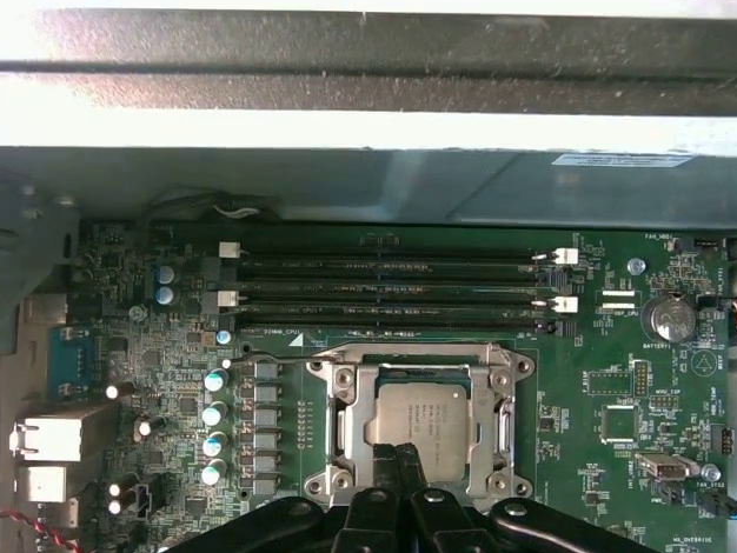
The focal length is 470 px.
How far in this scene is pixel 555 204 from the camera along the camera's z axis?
0.17m

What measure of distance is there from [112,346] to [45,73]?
0.570ft

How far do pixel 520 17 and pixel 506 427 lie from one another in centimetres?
17.9

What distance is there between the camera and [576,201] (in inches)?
6.32

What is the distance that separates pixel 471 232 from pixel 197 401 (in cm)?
14.7

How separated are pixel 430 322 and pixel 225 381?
0.10 metres

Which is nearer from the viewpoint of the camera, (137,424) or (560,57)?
(560,57)

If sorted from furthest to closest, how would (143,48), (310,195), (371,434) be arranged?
(371,434), (310,195), (143,48)

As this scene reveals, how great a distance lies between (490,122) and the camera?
6.4 cm

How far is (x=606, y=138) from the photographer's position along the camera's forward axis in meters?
0.07

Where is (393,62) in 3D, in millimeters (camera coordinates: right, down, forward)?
(3, -29, 63)

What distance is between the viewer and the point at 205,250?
0.21 metres

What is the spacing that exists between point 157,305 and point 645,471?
23.7 cm

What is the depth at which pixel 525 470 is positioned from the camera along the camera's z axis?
21.1cm

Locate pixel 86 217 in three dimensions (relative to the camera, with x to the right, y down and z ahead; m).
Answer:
(-0.122, -0.026, 0.200)

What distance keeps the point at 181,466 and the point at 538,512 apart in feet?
0.54

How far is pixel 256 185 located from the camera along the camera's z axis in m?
0.17

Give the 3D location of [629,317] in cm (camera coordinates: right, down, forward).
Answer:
(12.0, 1.9, 21.4)

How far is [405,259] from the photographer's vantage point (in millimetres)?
212

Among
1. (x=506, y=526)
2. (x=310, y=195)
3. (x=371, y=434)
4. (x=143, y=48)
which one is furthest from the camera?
(x=371, y=434)

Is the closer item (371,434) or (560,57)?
(560,57)

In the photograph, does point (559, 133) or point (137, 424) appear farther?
point (137, 424)

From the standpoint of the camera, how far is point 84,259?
0.21 meters
